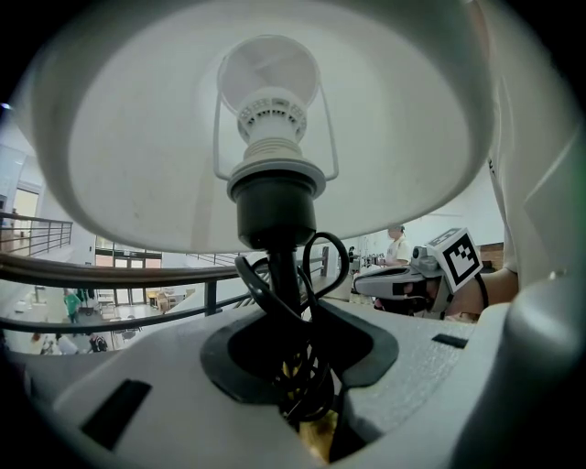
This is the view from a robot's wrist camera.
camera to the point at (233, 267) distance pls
848 mm
